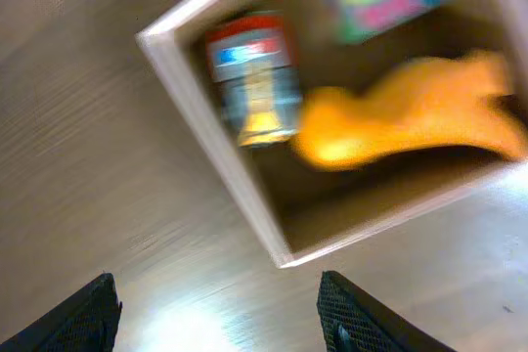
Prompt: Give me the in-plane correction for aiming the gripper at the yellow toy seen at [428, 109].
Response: In the plane normal to the approach direction, the tool must move to align with the yellow toy seen at [428, 109] by 13 cm to the right and 2 cm up.

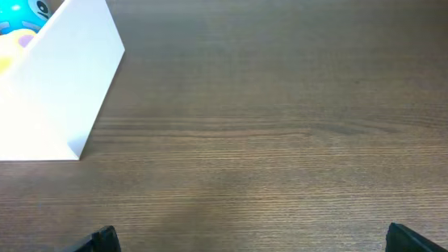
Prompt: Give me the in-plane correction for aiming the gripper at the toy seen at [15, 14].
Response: In the plane normal to the approach direction, the tool must move to align with the toy seen at [15, 14] by 25 cm to the left and 8 cm up.

